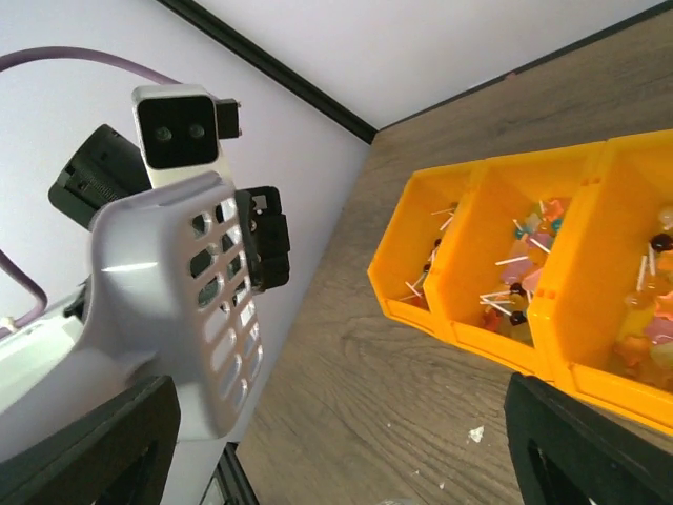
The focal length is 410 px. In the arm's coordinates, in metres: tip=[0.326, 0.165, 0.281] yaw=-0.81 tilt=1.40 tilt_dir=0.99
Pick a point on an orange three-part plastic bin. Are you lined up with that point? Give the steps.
Orange three-part plastic bin: pixel (617, 179)
Spot straight below the gripper: right of the image
Offset right in the image: about 0.071 m (measured in the arm's xy plane; from this camera angle, the point appears left of the landing spot)
Offset up in the image: about 0.203 m
Image right, in the arm's axes = (cos(yaw), sin(yaw)) = (cos(-0.81), sin(-0.81)) = (0.689, -0.724)
Image up, in the arm's axes = (-sin(yaw), cos(yaw)) = (0.724, 0.689)
Move = offset right * image right + offset up * image up = 0.071 * (0.689, -0.724) + 0.203 * (0.724, 0.689) = (0.196, 0.088) m
Target = tip + move = (0.326, 0.165) + (0.196, 0.088) = (0.522, 0.253) m
Length of the move = sqrt(0.196^2 + 0.088^2) = 0.215 m
Lined up (within 0.02 m)? 0.215 >= 0.02, so no
